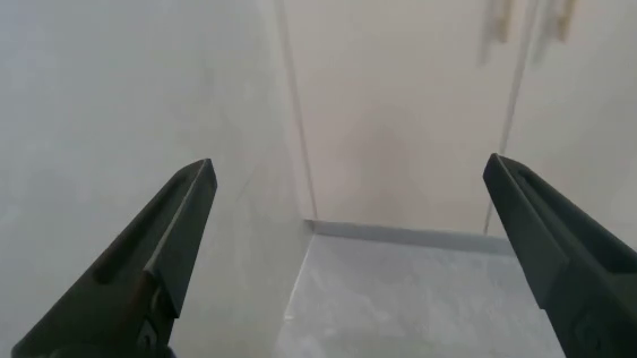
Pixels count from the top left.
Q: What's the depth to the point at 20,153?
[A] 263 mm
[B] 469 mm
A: A
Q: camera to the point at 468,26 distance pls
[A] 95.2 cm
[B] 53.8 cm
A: B
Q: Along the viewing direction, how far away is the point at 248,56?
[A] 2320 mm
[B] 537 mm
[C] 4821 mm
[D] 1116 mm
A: B
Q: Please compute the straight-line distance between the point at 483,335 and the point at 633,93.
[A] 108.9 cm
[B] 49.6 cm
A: B
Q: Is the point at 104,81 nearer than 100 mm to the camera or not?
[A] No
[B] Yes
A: A
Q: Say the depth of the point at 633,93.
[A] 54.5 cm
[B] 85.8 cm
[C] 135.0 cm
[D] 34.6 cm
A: A
